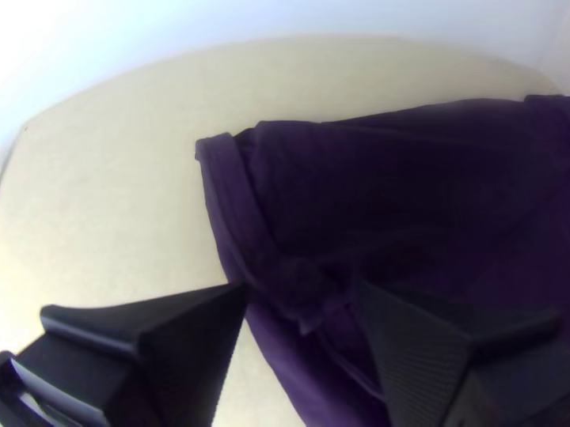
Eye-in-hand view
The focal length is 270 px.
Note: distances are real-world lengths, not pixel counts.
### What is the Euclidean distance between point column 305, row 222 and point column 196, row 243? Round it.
0.07 meters.

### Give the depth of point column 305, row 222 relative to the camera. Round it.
0.15 meters.

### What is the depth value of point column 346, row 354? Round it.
0.12 meters.

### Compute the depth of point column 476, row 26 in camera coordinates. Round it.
0.44 meters.

